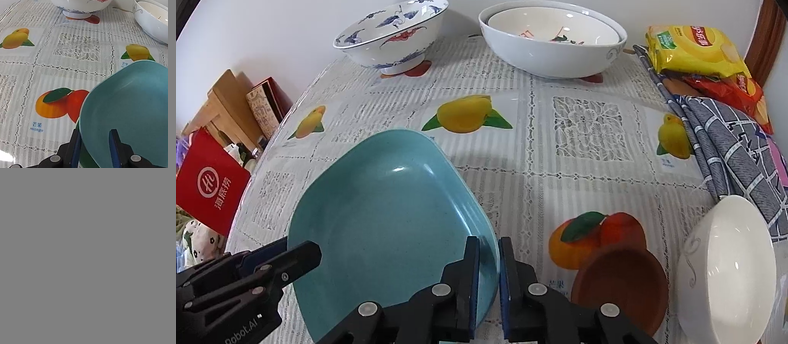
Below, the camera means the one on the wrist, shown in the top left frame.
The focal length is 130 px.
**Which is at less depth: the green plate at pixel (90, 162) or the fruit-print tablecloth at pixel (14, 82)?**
The green plate.

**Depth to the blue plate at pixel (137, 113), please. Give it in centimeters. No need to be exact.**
About 14cm.

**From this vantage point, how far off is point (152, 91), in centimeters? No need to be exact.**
About 15cm.

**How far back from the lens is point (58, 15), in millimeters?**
About 297mm.

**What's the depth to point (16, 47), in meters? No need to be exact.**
About 0.22m.

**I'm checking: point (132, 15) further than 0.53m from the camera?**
No.

